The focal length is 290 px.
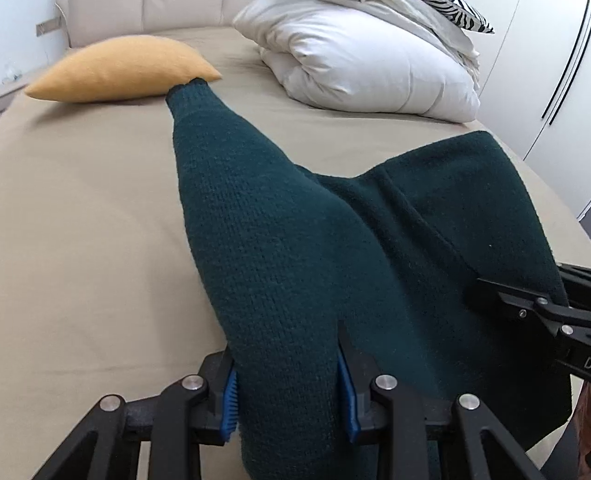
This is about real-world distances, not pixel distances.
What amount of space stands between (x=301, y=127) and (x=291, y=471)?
0.473m

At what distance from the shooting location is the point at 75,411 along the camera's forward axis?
0.130 meters

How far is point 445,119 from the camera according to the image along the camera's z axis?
67.7 centimetres

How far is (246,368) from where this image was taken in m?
0.086

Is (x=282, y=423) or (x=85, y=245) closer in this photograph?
(x=282, y=423)

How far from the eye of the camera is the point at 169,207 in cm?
28.2

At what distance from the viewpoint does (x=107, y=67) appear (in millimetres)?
381

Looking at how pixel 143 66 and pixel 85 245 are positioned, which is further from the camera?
pixel 143 66

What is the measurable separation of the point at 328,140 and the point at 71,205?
385 mm

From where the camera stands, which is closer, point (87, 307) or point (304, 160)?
point (87, 307)

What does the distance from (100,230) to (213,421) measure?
0.259 m

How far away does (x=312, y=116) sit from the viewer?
50.7 cm

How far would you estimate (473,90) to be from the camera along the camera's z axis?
60.3cm

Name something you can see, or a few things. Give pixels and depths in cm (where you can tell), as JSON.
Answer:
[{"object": "white duvet", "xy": [370, 63], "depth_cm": 45.9}, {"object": "dark green knitted sweater", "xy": [286, 235]}, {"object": "yellow pillow", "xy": [124, 68], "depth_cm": 39.8}, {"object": "beige bed", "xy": [54, 258], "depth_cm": 20.6}]

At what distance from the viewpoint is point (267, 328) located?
0.088 metres

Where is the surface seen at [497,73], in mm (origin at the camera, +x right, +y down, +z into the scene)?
(1151, -962, 1113)

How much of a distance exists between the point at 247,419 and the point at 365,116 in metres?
0.596

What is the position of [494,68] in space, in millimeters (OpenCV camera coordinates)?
(1144, -998, 1111)
